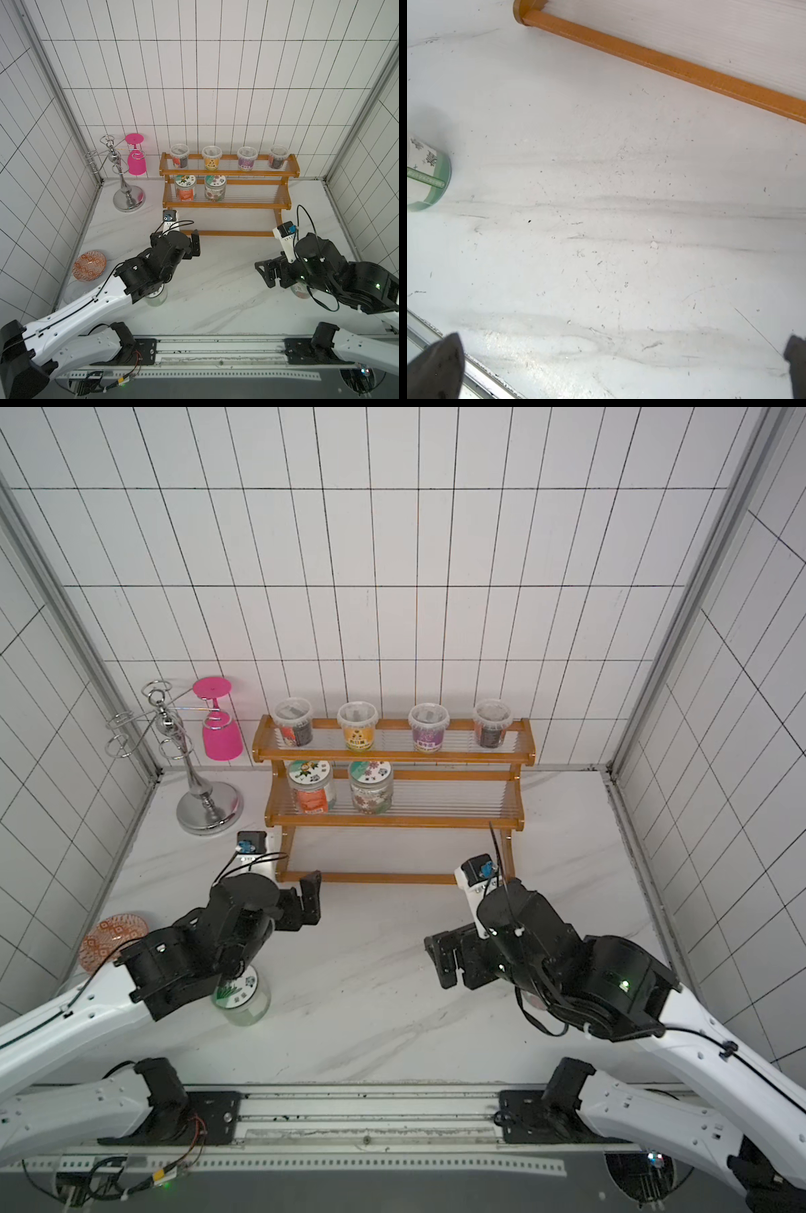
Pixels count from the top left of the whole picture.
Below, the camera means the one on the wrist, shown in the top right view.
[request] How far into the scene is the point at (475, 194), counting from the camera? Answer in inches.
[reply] Around 16.9 inches.
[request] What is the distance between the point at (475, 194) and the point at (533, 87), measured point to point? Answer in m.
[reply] Around 0.150 metres.
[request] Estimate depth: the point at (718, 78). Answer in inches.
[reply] Around 14.6 inches.
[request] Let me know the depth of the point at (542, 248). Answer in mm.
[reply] Around 390 millimetres.
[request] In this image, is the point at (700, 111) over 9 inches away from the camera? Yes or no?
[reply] Yes.
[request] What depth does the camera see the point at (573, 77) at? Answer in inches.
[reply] Around 17.2 inches.
